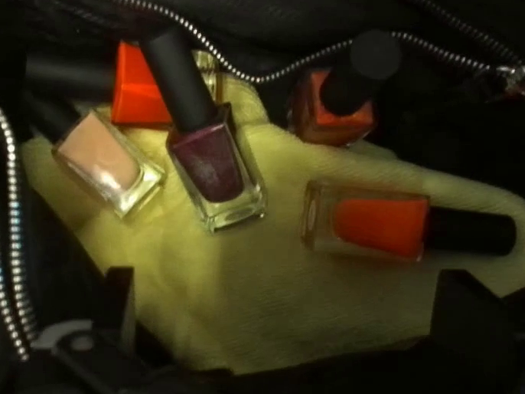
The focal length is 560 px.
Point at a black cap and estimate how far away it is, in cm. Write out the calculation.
Location: (370, 65)
Endpoints: (343, 56), (378, 90)
Span in pixels = sqrt((378 - 343)^2 + (90 - 56)^2) = 49 px
Actual span ≈ 1.7 cm
Depth = focal length * actual span / span in pixels = 560 * 1.7 / 49 = 19.4 cm
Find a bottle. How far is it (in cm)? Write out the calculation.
Location: (223, 185)
Endpoints: (160, 32), (237, 222)
Span in pixels = sqrt((237 - 160)^2 + (222 - 32)^2) = 205 px
Actual span ≈ 7.8 cm
Depth = focal length * actual span / span in pixels = 560 * 7.8 / 205 = 21.3 cm
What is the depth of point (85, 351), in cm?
11.2
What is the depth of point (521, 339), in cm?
12.5
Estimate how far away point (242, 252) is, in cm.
23.8
